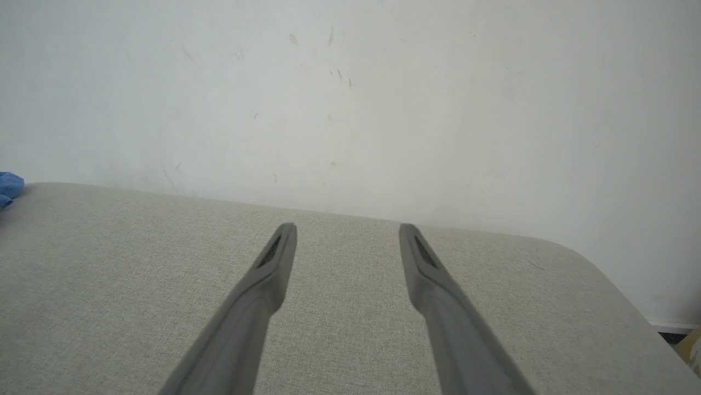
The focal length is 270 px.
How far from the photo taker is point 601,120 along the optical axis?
0.423 metres

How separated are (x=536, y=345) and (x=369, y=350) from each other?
163 millimetres

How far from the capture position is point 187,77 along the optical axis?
0.493 meters

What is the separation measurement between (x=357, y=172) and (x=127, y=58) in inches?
18.98

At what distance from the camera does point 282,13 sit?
418 mm

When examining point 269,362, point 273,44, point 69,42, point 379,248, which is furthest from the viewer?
point 69,42

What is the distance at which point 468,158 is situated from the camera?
49.1 centimetres

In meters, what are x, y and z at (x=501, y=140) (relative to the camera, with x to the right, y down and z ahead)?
(0.270, -0.099, 0.465)

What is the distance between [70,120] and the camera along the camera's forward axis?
579 millimetres

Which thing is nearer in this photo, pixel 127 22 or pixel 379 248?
pixel 379 248

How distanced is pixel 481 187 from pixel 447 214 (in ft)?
0.280

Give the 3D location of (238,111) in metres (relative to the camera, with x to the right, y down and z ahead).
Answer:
(-0.206, -0.163, 0.510)

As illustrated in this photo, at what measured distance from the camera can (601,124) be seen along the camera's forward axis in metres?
0.426

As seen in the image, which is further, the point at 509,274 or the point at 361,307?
the point at 509,274

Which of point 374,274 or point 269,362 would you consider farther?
point 374,274

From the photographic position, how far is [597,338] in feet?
0.874

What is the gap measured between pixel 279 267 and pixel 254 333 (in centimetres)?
2.1

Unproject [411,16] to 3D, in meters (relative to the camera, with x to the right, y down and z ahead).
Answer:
(0.095, -0.269, 0.395)

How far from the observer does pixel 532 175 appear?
48.9cm

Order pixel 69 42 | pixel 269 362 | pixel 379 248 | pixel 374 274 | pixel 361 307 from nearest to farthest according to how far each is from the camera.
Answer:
pixel 269 362, pixel 361 307, pixel 374 274, pixel 379 248, pixel 69 42

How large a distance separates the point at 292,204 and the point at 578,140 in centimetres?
54.9

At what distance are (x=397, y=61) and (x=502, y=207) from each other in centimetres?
34.4

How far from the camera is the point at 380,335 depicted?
0.809ft
